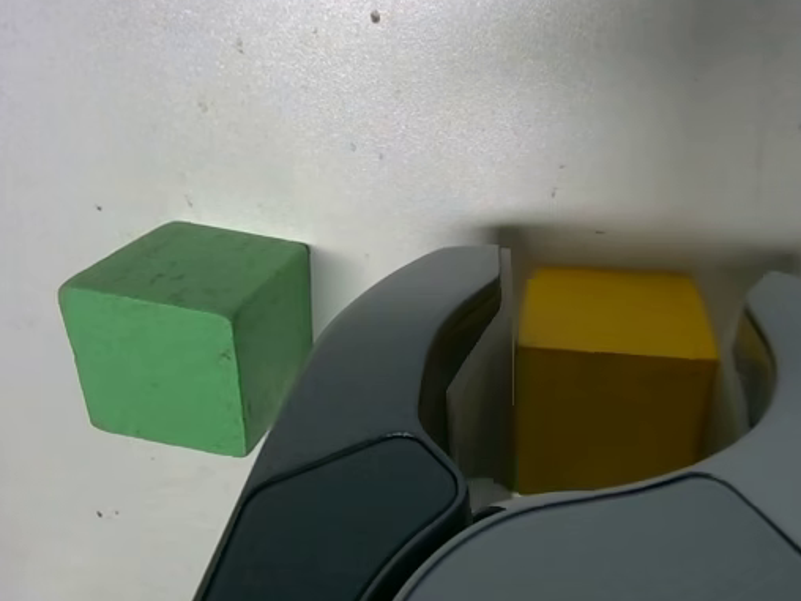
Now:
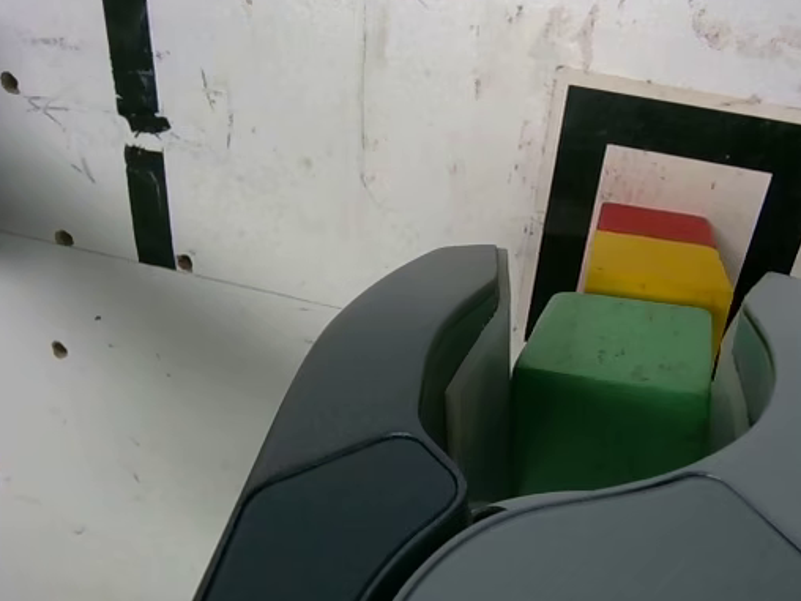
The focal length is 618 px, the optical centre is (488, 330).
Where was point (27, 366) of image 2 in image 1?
out of view
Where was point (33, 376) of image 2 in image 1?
out of view
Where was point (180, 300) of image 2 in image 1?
out of view
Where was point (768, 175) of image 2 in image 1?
out of view
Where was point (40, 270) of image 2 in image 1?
out of view
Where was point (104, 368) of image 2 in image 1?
out of view
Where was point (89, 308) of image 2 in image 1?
out of view
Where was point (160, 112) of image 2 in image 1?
out of view
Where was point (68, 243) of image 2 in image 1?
out of view
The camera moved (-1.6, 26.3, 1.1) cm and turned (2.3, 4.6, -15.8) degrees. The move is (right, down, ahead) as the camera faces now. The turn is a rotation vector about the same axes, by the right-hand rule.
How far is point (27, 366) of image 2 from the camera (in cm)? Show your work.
In image 1: out of view, so can't triangulate
Estimated depth ≈ 34.2 cm
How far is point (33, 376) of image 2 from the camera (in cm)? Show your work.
In image 1: out of view, so can't triangulate
Estimated depth ≈ 34.5 cm
